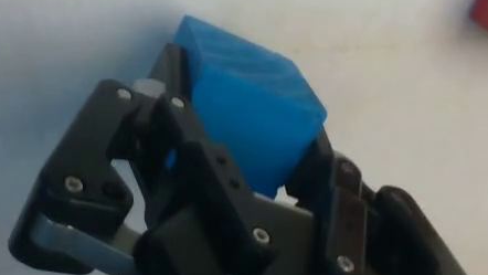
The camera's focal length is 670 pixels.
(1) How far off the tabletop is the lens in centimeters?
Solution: It's 26.8 cm up.
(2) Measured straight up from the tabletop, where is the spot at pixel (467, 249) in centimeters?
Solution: Its height is 0.0 cm.
